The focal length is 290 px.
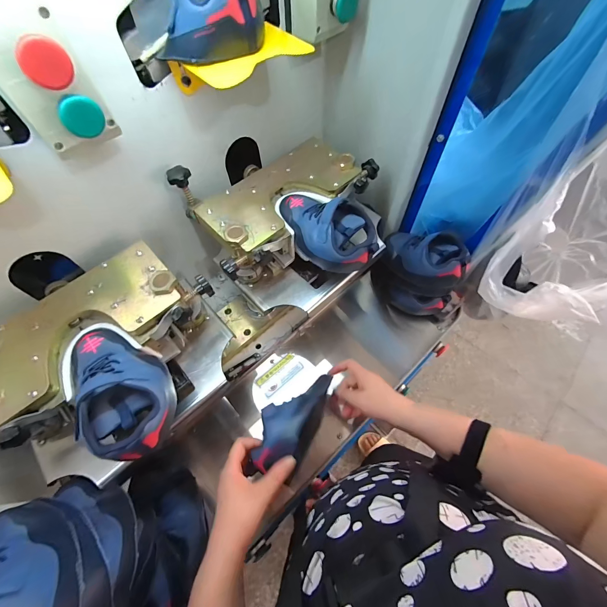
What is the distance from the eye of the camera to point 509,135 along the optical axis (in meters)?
0.473

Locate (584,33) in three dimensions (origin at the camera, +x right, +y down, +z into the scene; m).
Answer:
(0.320, -0.307, 0.333)

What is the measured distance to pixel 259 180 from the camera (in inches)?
20.72

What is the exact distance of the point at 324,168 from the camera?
21.14 inches

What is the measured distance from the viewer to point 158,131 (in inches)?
16.81

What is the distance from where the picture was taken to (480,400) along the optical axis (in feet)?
4.367

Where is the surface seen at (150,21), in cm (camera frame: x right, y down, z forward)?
(-18.7, -34.6, 35.8)

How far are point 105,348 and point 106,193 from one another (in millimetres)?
237

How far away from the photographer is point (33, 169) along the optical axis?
14.29 inches

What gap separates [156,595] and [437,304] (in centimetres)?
63.1

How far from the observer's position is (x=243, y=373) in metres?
0.605

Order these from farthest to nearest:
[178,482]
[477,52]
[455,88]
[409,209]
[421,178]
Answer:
[409,209], [421,178], [178,482], [455,88], [477,52]

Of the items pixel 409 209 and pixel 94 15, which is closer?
pixel 94 15

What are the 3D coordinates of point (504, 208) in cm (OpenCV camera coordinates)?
(32.6, -15.4, 47.5)

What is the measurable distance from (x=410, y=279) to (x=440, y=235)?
9.8 cm

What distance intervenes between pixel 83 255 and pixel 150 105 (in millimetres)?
247

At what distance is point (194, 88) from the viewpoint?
42.1cm

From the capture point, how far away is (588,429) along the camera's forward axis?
4.291 feet

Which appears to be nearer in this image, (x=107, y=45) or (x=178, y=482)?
(x=107, y=45)

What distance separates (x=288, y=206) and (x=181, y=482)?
510 mm

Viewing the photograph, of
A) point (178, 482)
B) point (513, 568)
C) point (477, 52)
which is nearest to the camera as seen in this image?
point (513, 568)

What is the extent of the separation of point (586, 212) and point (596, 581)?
0.494 metres

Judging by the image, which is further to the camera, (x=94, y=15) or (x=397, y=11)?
(x=397, y=11)
